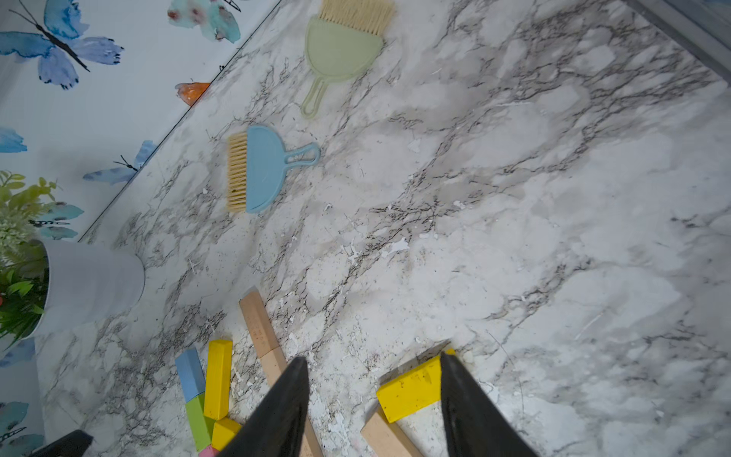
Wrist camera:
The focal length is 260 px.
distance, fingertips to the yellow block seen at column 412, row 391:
0.19 meters.
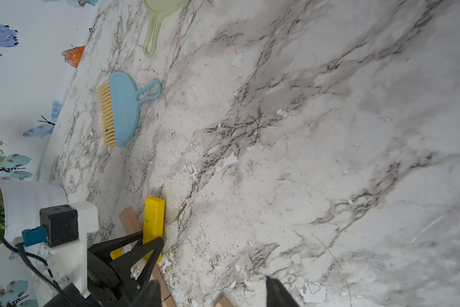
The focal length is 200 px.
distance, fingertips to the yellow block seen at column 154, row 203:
0.21 meters.
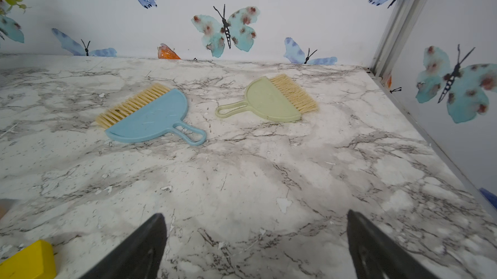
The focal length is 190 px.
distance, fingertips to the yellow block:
0.17 meters.
